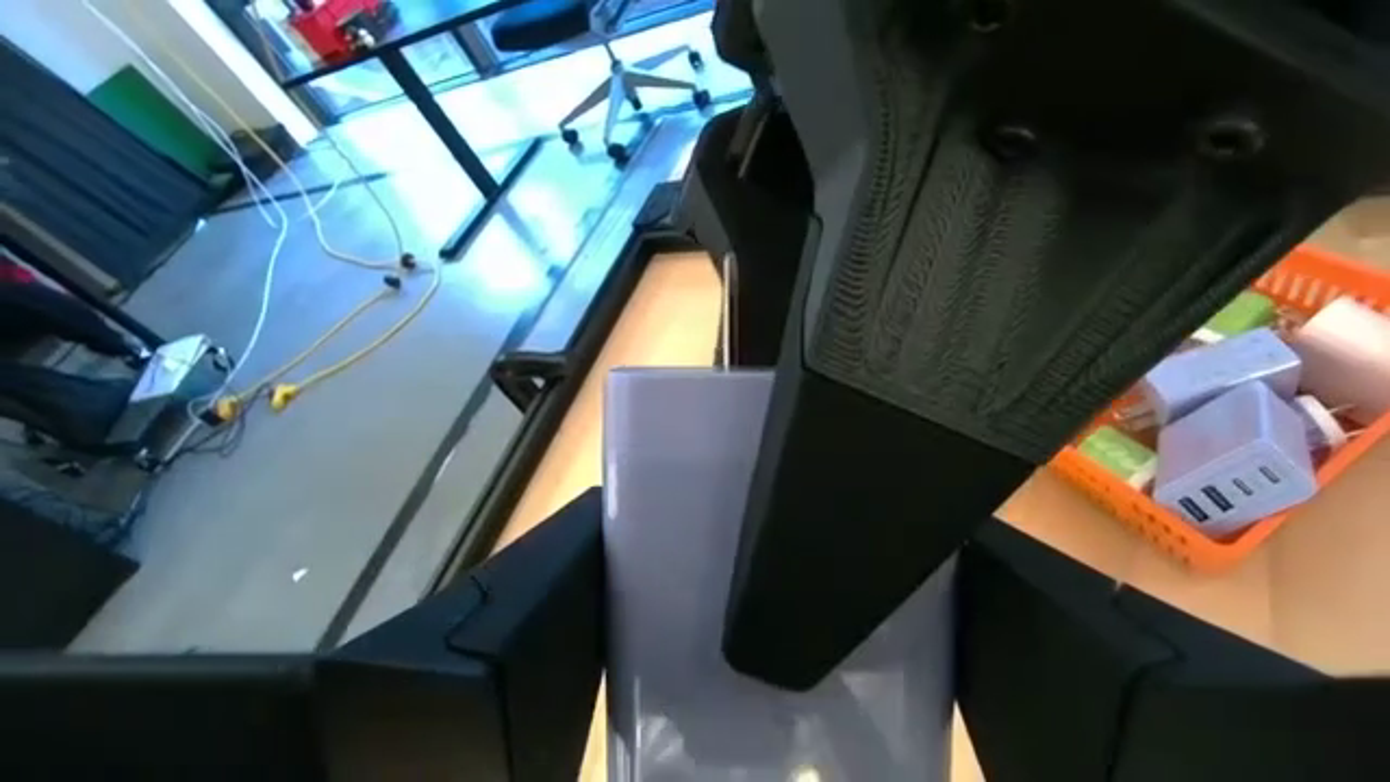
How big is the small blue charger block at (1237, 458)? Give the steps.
Actual size: about 6.1 cm
Edges: (1153, 497), (1304, 429)
Size in pixels = sqrt((1304 - 1153)^2 + (497 - 429)^2) = 166 px
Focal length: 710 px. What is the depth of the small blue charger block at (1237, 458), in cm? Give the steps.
Distance = focal length * actual size / size in pixels = 710 * 6.1 / 166 = 26.1 cm
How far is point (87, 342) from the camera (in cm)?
279.0
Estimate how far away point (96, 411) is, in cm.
267.9
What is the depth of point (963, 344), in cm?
6.7
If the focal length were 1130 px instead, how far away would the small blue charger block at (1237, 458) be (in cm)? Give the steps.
Distance = focal length * actual size / size in pixels = 1130 * 6.1 / 166 = 41.5 cm
